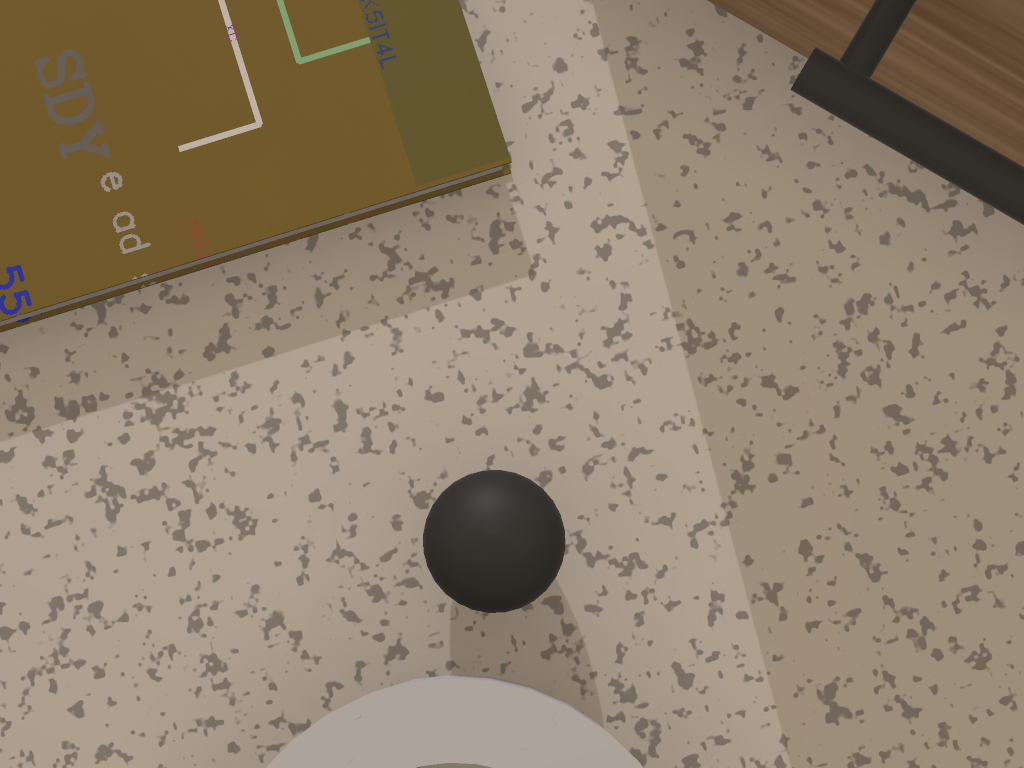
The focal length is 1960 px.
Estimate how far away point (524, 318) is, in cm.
51.7
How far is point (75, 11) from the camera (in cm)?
51.4
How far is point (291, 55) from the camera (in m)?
0.513
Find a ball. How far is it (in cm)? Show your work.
Location: (494, 541)
Opposite edges: (494, 470), (494, 612)
Size in pixels = 612 − 470 = 142 px
Physical size ≈ 3.5 cm
Distance = focal length × physical size / size in pixels = 1960 × 3.5 / 142 = 48.3 cm
